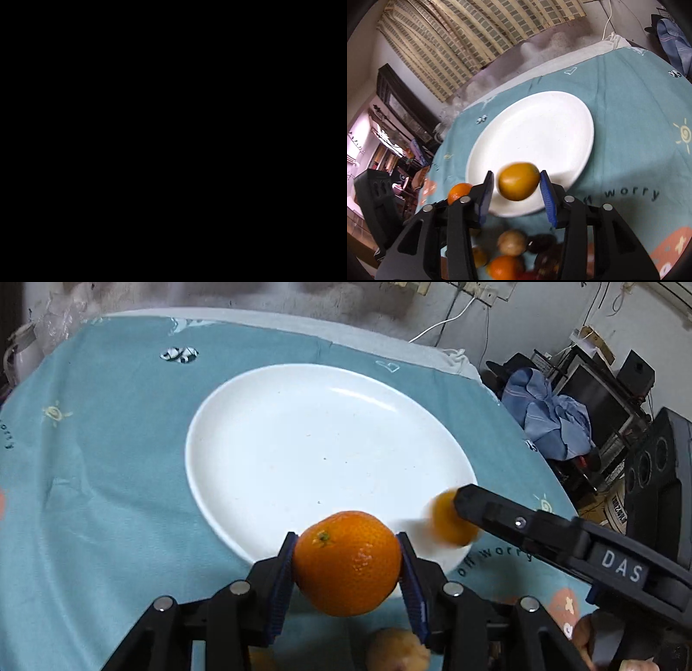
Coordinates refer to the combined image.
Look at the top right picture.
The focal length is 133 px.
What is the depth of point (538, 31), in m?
0.605
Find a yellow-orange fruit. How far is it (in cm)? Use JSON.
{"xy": [518, 181], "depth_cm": 10.3}
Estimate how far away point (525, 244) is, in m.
0.125
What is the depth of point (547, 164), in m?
0.197
